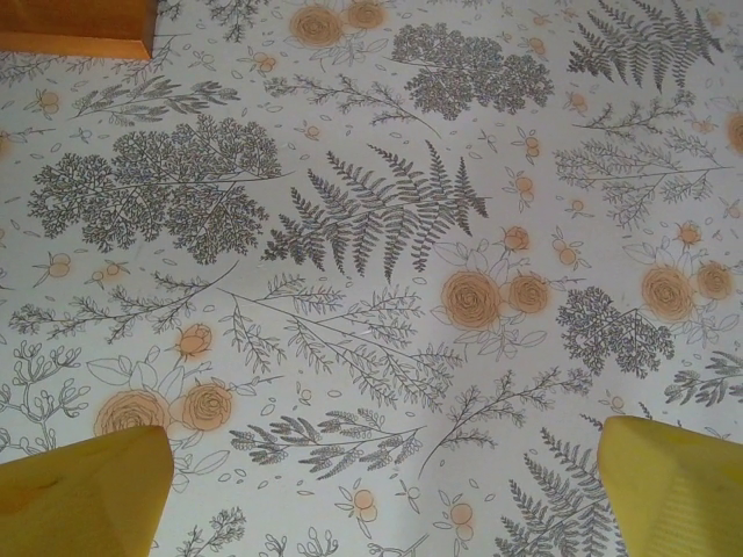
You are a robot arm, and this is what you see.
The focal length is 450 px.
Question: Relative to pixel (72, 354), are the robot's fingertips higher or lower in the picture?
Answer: lower

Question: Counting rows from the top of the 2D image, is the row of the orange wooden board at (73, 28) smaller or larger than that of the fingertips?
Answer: smaller

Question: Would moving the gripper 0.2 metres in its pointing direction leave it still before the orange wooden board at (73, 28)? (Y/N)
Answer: Y

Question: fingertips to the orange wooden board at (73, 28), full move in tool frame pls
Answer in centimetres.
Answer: left by 20.4, up by 9.2, forward by 27.1

